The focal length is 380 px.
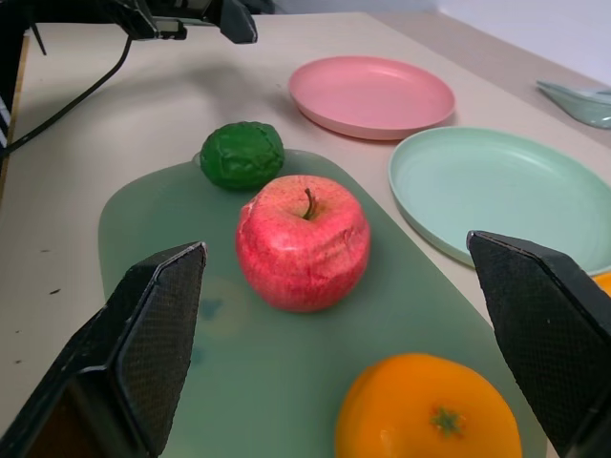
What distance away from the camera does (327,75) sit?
49.3 cm

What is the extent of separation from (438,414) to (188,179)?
0.837 feet

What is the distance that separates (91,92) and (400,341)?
418 millimetres

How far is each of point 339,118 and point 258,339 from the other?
0.276 metres

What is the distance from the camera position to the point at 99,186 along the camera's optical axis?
311mm

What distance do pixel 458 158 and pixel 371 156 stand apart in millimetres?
85

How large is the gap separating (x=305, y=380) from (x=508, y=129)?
383mm

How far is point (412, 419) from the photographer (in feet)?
0.471

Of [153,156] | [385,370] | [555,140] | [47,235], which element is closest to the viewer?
[385,370]

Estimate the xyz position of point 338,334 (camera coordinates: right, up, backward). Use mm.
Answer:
(22, -62, -220)

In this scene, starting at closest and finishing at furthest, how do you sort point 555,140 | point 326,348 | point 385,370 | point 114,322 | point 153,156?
1. point 114,322
2. point 385,370
3. point 326,348
4. point 153,156
5. point 555,140

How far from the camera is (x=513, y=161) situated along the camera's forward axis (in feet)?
1.206

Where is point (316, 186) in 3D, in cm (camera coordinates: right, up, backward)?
(0.9, 2.4, -21.8)

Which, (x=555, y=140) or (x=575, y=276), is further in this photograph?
(x=555, y=140)

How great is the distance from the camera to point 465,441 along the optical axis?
13.8 cm

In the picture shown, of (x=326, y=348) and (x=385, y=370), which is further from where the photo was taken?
(x=326, y=348)

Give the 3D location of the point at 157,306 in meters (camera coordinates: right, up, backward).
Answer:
(-0.026, -0.014, -0.069)

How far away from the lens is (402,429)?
0.142 meters

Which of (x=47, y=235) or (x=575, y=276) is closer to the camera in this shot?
(x=575, y=276)

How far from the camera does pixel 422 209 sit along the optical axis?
1.009 ft

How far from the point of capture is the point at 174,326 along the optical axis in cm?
7.7

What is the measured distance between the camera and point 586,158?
0.393m

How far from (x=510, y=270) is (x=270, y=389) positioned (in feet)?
0.485
